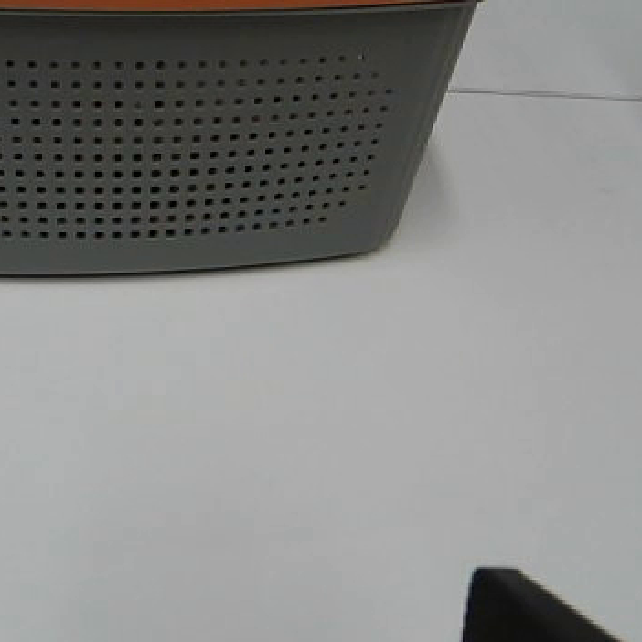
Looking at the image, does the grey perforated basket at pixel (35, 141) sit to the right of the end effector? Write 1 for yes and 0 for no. 0
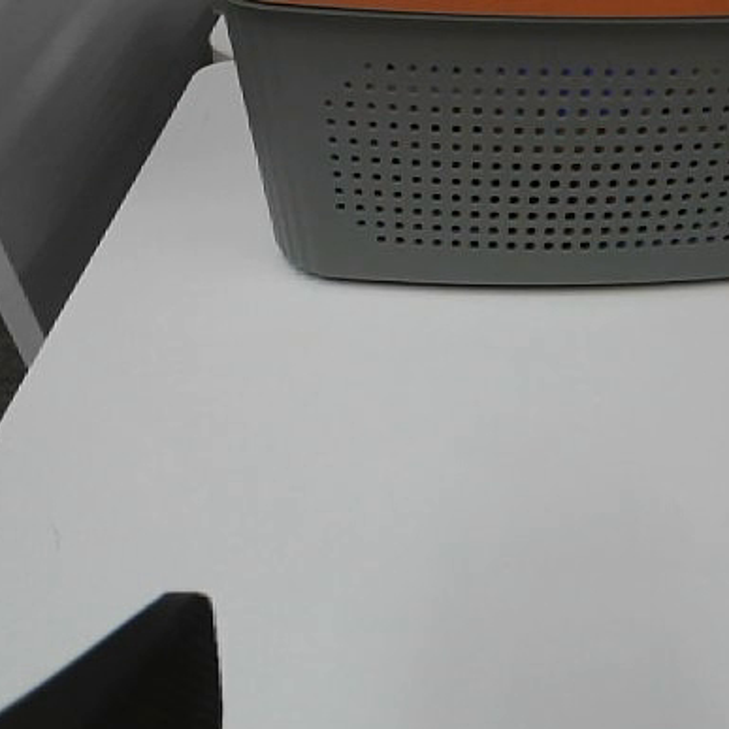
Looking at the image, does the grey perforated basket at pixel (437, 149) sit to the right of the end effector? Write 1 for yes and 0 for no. 0
